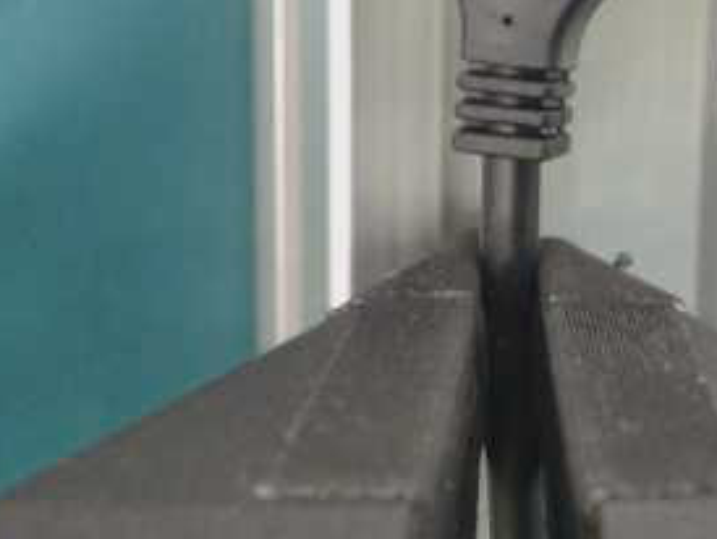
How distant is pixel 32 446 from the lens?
0.187 m

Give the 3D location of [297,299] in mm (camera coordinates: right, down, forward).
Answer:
(-6, 3, 181)

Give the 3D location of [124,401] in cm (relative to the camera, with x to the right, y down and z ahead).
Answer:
(-2.5, 1.4, 18.9)

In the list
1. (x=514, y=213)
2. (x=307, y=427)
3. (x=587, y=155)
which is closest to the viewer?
(x=307, y=427)

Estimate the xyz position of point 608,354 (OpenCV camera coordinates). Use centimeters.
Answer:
(1.7, 0.6, 11.5)

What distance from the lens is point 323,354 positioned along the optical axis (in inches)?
4.57

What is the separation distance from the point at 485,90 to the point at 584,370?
47 millimetres

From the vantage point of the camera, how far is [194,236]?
0.188 meters

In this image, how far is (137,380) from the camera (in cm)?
18.9

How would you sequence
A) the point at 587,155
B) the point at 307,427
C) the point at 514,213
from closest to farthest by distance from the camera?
1. the point at 307,427
2. the point at 514,213
3. the point at 587,155

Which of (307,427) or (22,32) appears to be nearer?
(307,427)

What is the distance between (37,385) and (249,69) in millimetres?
41

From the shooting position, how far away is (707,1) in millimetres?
175

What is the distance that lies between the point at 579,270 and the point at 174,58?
0.197ft

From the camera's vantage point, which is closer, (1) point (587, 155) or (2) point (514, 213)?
(2) point (514, 213)

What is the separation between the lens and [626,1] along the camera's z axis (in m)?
0.172

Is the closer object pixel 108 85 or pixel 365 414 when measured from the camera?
pixel 365 414

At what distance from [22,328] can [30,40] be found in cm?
3.0

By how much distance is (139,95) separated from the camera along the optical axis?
0.183 metres

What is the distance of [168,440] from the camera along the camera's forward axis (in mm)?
97

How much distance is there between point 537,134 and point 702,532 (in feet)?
0.249

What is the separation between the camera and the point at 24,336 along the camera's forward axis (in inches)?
7.25

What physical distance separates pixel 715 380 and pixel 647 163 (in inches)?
2.88
